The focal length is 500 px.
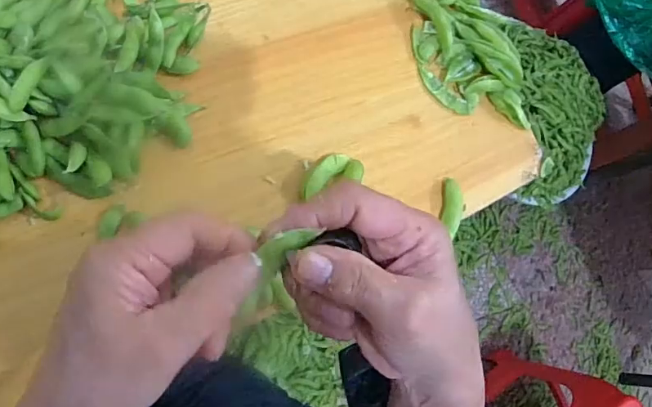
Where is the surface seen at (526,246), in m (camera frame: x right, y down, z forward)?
(0.541, 0.114, 1.270)

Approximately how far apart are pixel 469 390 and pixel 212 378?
0.280 meters

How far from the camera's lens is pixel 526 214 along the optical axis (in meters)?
1.288

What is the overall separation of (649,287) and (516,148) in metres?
1.443

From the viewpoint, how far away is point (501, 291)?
121.5cm

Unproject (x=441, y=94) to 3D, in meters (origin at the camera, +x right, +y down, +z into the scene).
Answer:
(0.091, -0.083, 0.374)

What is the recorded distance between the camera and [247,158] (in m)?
0.319

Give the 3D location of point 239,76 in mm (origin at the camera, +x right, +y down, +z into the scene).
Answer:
(-56, -85, 325)

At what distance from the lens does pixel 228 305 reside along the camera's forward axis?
7.69 inches

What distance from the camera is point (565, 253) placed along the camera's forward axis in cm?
131.3

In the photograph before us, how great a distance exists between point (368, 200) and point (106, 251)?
11.2 cm

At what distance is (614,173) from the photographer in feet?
4.714

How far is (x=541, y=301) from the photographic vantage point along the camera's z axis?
4.121 feet

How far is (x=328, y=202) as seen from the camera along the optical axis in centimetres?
21.7

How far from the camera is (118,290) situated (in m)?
0.177
